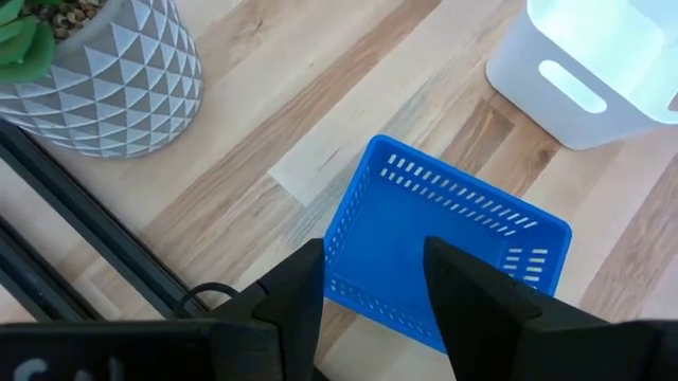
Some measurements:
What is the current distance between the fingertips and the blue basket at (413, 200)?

Approx. 18.4 centimetres

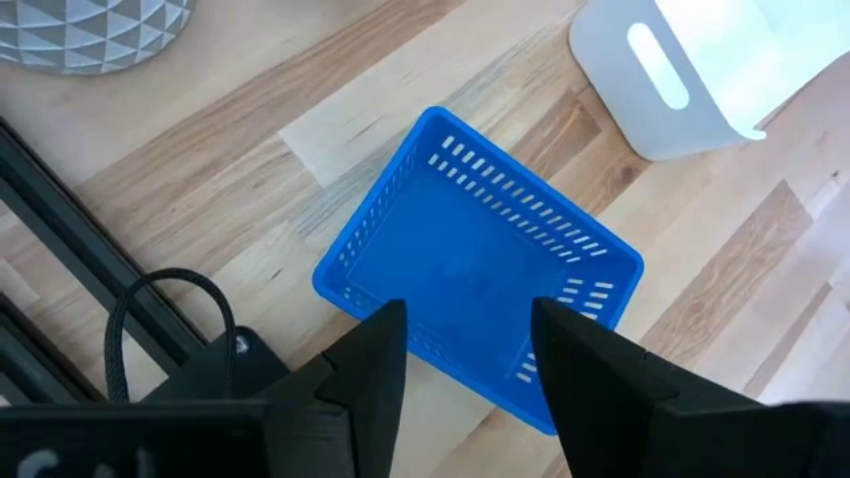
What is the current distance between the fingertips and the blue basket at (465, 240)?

Approx. 17.2 centimetres

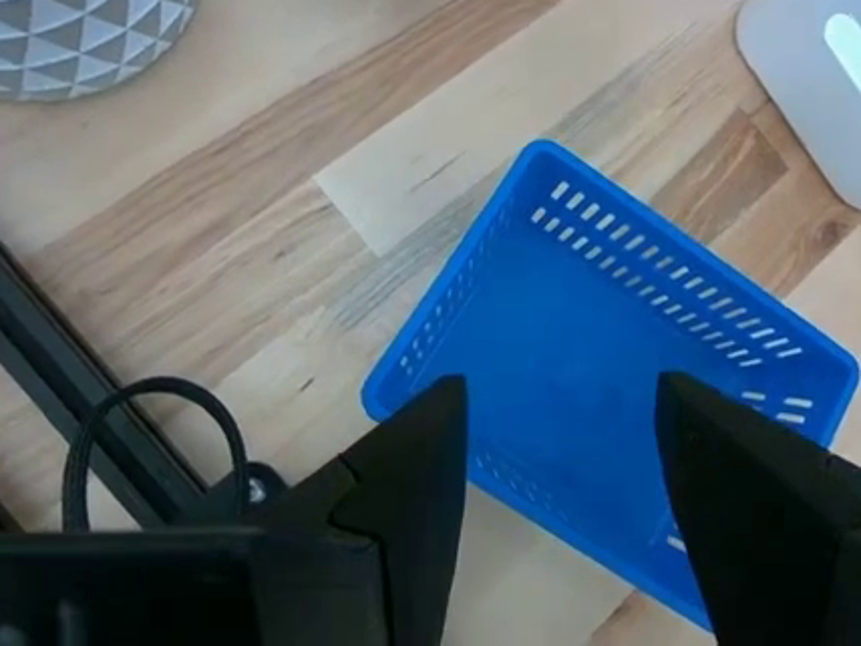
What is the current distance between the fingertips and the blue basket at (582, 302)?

Approx. 17.7 centimetres

